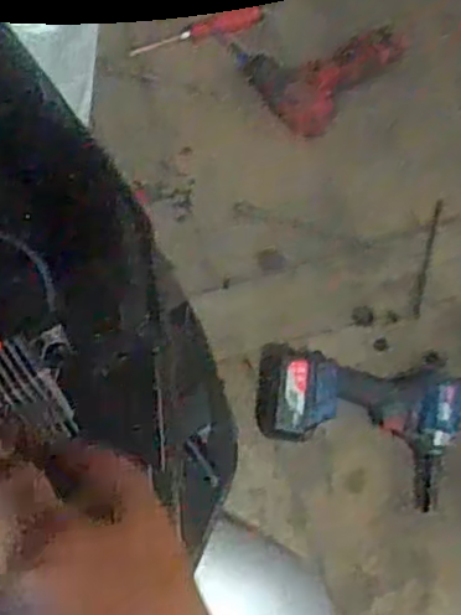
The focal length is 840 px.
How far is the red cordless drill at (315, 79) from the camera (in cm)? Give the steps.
Edges: (238, 65), (405, 49)
Real size ≈ 24.4 cm
Apparent size = √((405 − 238)² + (65 − 49)²) = 168 px
Distance = focal length × real size ÷ apparent size = 840 × 24.4 ÷ 168 = 122.0 cm
